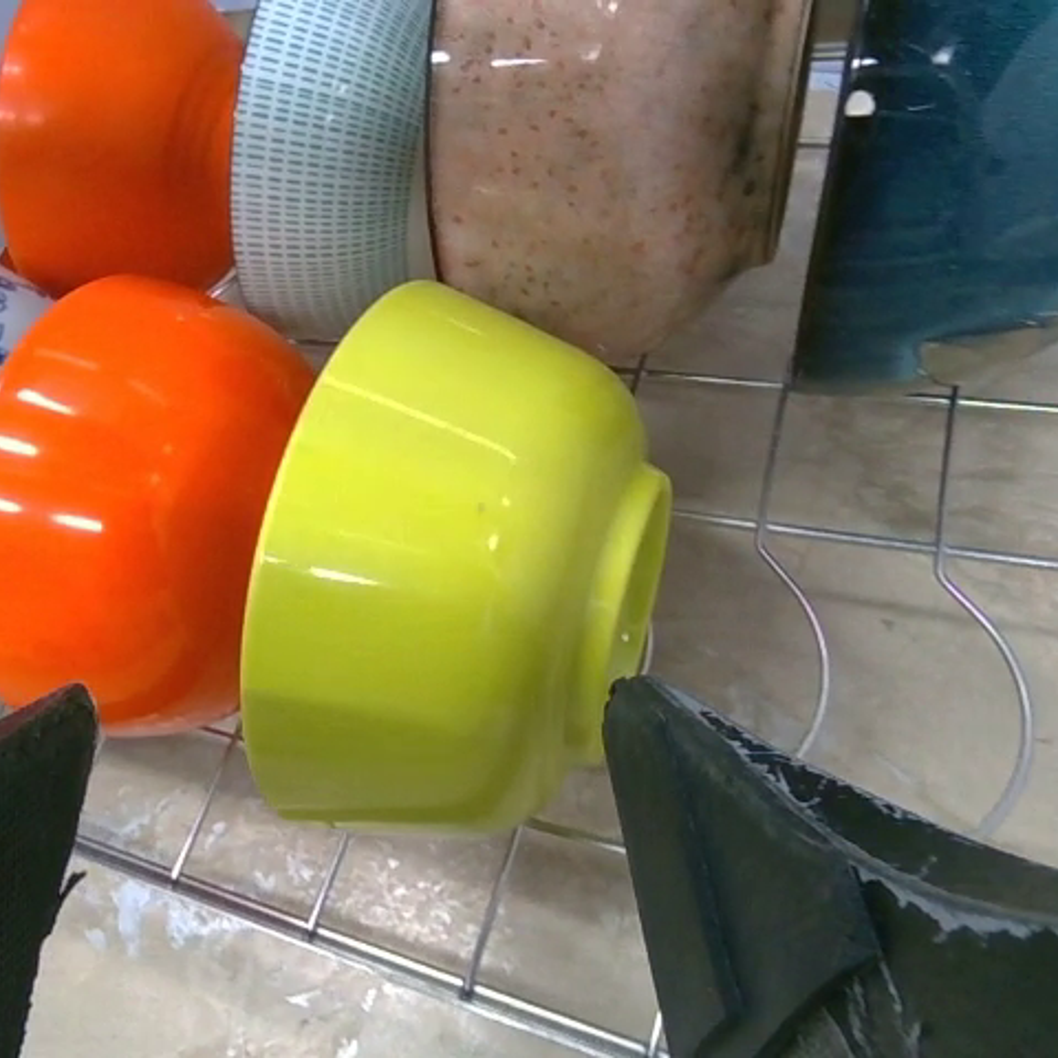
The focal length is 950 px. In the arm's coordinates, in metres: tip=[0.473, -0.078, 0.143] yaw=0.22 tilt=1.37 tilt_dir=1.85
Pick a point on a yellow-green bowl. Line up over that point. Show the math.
Yellow-green bowl: pixel (461, 538)
Spot straight below the gripper: (365, 698)
Error right in the picture ≈ 0.019 m
Error up in the picture ≈ 0.020 m
Picture right, in the arm's axes = (cos(yaw), sin(yaw)) = (cos(0.22), sin(0.22)) = (0.976, 0.218)
Picture up, in the arm's axes = (-sin(yaw), cos(yaw)) = (-0.218, 0.976)
Move = error right × picture right + error up × picture up = 0.019 × (0.976, 0.218) + 0.020 × (-0.218, 0.976) = (0.014, 0.024) m
Goal = tip + move = (0.473, -0.078) + (0.014, 0.024) = (0.487, -0.054) m
Length of the move = √(0.014² + 0.024²) = 0.028 m
Lined up already (within 0.02 m)? 0.028 ≥ 0.02, so no
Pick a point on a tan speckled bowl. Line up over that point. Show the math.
Tan speckled bowl: pixel (611, 109)
Spot straight below the gripper: (365, 698)
Error right in the picture ≈ 0.052 m
Error up in the picture ≈ 0.102 m
Picture right, in the arm's axes = (cos(yaw), sin(yaw)) = (cos(0.22), sin(0.22)) = (0.976, 0.218)
Picture up, in the arm's axes = (-sin(yaw), cos(yaw)) = (-0.218, 0.976)
Move = error right × picture right + error up × picture up = 0.052 × (0.976, 0.218) + 0.102 × (-0.218, 0.976) = (0.029, 0.111) m
Goal = tip + move = (0.473, -0.078) + (0.029, 0.111) = (0.502, 0.033) m
Length of the move = √(0.029² + 0.111²) = 0.115 m
Lined up already (within 0.02 m)? 0.115 ≥ 0.02, so no
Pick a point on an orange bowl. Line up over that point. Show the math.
Orange bowl: pixel (137, 408)
Spot straight below the gripper: (365, 698)
Error right in the picture ≈ -0.047 m
Error up in the picture ≈ 0.064 m
Picture right, in the arm's axes = (cos(yaw), sin(yaw)) = (cos(0.22), sin(0.22)) = (0.976, 0.218)
Picture up, in the arm's axes = (-sin(yaw), cos(yaw)) = (-0.218, 0.976)
Move = error right × picture right + error up × picture up = -0.047 × (0.976, 0.218) + 0.064 × (-0.218, 0.976) = (-0.060, 0.052) m
Goal = tip + move = (0.473, -0.078) + (-0.060, 0.052) = (0.413, -0.026) m
Length of the move = √((-0.060)² + 0.052²) = 0.079 m
Lined up already (within 0.02 m)? 0.079 ≥ 0.02, so no
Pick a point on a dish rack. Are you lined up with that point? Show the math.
Dish rack: pixel (741, 523)
Spot straight below the gripper: (365, 698)
Error right in the picture ≈ 0.071 m
Error up in the picture ≈ 0.088 m
Picture right, in the arm's axes = (cos(yaw), sin(yaw)) = (cos(0.22), sin(0.22)) = (0.976, 0.218)
Picture up, in the arm's axes = (-sin(yaw), cos(yaw)) = (-0.218, 0.976)
Move = error right × picture right + error up × picture up = 0.071 × (0.976, 0.218) + 0.088 × (-0.218, 0.976) = (0.050, 0.101) m
Goal = tip + move = (0.473, -0.078) + (0.050, 0.101) = (0.523, 0.023) m
Length of the move = √(0.050² + 0.101²) = 0.113 m
Lined up (within 0.02 m)? 0.113 ≥ 0.02, so no
